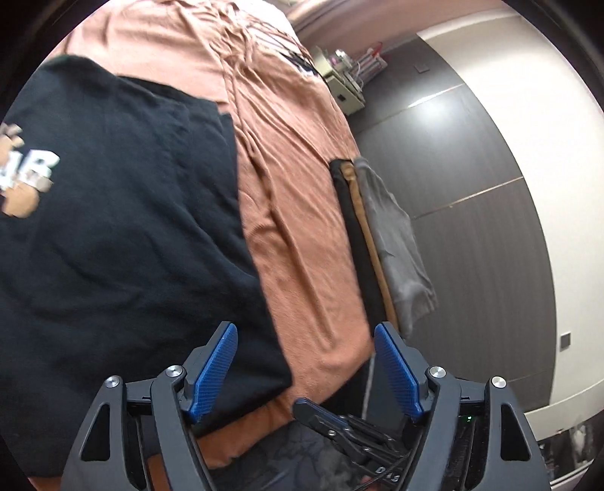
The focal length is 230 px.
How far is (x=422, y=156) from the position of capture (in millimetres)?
1163

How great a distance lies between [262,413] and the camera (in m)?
0.185

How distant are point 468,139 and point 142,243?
5.070 ft

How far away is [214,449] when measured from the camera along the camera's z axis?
13.6 centimetres

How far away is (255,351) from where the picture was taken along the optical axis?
0.586 feet

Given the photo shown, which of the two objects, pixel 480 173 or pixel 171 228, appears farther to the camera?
pixel 480 173

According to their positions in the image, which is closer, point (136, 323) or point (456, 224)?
point (136, 323)

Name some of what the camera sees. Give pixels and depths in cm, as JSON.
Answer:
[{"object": "black fleece sweatshirt", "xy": [113, 226], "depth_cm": 11.8}, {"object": "rust-orange bedspread", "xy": [302, 234], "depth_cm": 31.1}]

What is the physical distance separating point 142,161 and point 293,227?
0.200 meters

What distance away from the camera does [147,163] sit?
149 millimetres

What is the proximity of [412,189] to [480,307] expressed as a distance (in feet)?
2.695

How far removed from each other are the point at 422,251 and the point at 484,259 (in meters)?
0.400

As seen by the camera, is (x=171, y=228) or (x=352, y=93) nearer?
(x=171, y=228)

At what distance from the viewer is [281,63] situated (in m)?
0.393

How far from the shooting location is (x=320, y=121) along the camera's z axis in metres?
0.488

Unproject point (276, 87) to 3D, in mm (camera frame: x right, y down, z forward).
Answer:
(-59, -375, 392)

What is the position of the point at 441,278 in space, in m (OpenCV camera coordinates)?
(0.809, 0.095, 1.205)

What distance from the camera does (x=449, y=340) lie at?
118.7 cm
